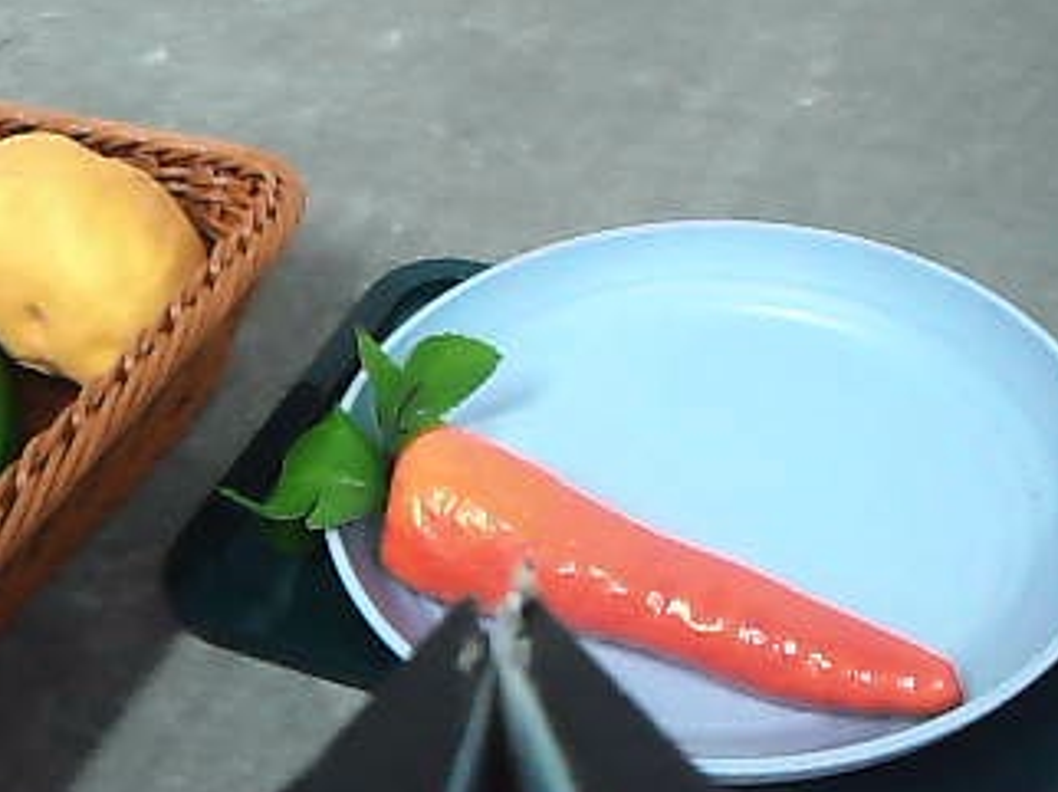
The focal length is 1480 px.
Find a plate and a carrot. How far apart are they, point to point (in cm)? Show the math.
Plate: at (816, 405), depth ≈ 40.9 cm
Carrot: at (474, 511), depth ≈ 34.3 cm
Difference across the image ≈ 9.6 cm
Depth difference = 40.9 − 34.3 = 6.6 cm
Distance = √(difference across the image² + depth difference²) = √(9.6² + 6.6²) = 11.6 cm
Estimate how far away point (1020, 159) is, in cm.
51.0
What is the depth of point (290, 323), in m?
0.478
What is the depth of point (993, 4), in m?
0.594
